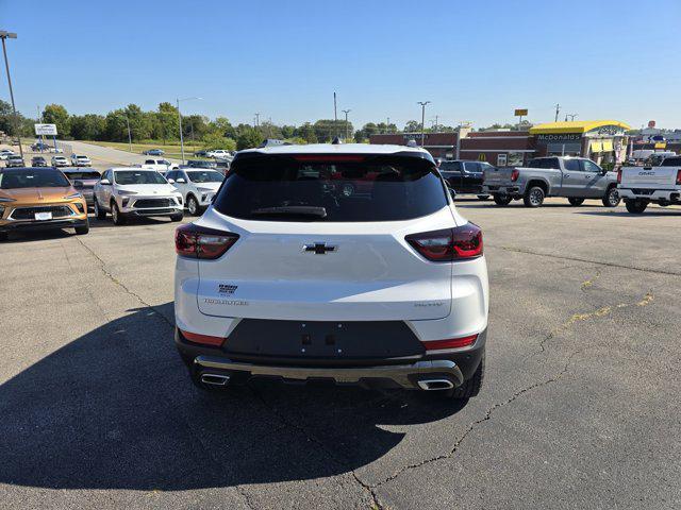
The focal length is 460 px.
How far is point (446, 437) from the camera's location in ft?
9.75

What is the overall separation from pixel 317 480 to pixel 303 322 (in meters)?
0.89

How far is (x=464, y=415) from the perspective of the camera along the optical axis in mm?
3229

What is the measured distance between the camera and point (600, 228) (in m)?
12.4

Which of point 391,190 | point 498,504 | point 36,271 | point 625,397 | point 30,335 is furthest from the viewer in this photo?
point 36,271

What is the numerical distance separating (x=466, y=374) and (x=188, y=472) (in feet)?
5.66

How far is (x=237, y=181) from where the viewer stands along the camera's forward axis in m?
3.01

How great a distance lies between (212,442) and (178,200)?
480 inches

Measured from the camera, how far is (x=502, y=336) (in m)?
4.75

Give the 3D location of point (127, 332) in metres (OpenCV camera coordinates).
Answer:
(-2.27, 0.82, 4.88)

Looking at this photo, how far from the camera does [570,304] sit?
5832 mm

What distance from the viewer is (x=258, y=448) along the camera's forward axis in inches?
113

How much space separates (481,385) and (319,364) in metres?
1.39

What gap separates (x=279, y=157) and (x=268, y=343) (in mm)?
1181

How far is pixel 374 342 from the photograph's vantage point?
8.48 feet

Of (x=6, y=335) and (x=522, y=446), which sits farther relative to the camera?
(x=6, y=335)

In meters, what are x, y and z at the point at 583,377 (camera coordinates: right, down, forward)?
(2.04, 1.03, 3.84)

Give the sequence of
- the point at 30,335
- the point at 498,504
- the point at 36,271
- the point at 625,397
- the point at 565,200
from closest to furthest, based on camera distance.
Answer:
the point at 498,504
the point at 625,397
the point at 30,335
the point at 36,271
the point at 565,200

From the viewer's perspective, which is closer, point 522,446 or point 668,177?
point 522,446

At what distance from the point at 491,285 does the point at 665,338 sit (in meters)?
2.35

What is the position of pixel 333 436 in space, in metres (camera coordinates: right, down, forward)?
(-0.05, 1.19, 3.00)

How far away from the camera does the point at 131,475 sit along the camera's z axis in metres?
2.63
